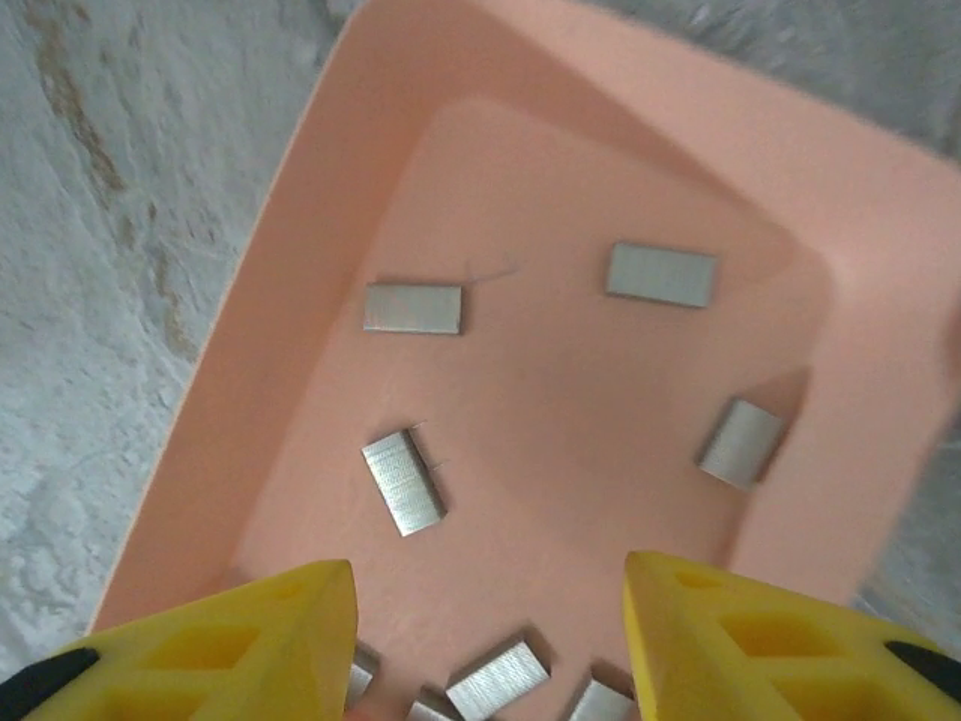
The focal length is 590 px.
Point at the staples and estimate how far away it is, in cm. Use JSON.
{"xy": [403, 481], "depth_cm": 15.4}
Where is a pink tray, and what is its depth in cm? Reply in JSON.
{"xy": [225, 376], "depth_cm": 12.7}
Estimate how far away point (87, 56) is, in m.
0.167
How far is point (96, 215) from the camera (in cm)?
16.8
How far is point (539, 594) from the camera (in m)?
0.154
